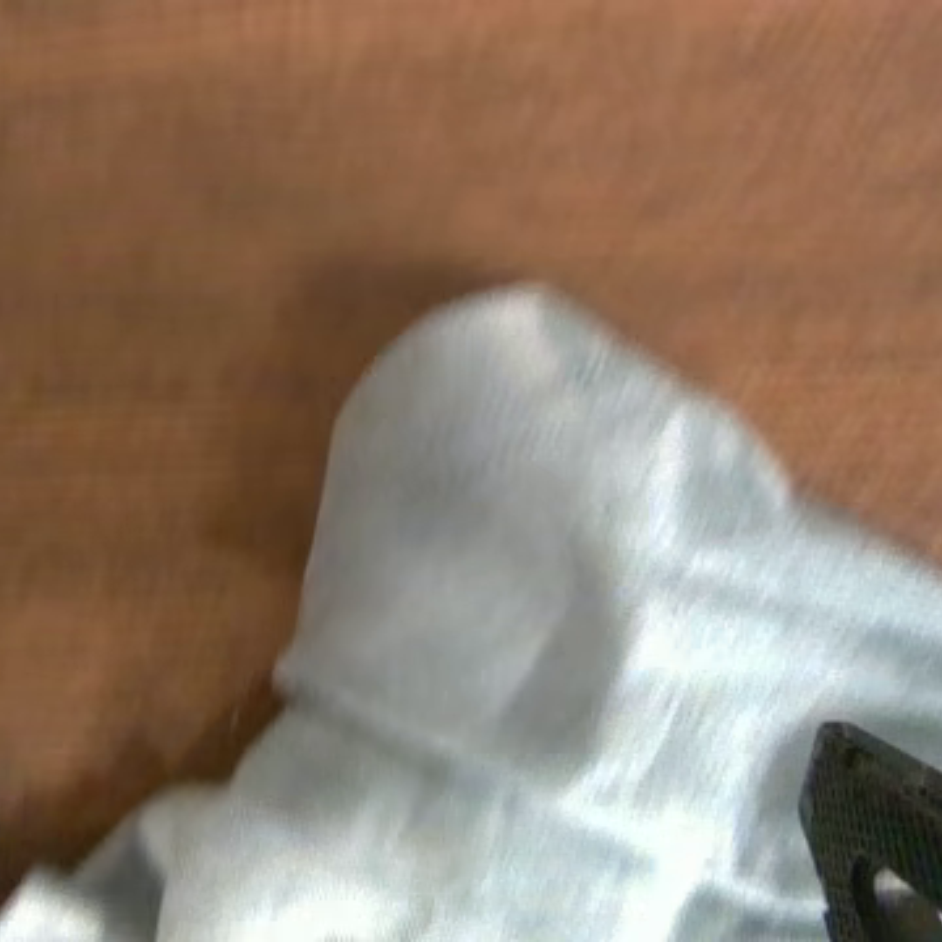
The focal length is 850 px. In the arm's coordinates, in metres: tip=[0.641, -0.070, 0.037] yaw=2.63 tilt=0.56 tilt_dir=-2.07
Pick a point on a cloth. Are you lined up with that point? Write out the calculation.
Cloth: at (597, 618)
Spot straight below the gripper: (393, 716)
Error right in the picture ≈ 0.031 m
Error up in the picture ≈ 0.015 m
Picture right, in the arm's axes = (cos(yaw), sin(yaw)) = (cos(2.63), sin(2.63)) = (-0.872, 0.490)
Picture up, in the arm's axes = (-sin(yaw), cos(yaw)) = (-0.490, -0.872)
Move = error right · picture right + error up · picture up = 0.031 · (-0.872, 0.490) + 0.015 · (-0.490, -0.872) = (-0.034, 0.002) m
New position = tip + move = (0.641, -0.070) + (-0.034, 0.002) = (0.607, -0.068) m
Length of the move = √((-0.034)² + 0.002²) = 0.034 m
Lined up (within 0.02 m)? 0.034 ≥ 0.02, so no
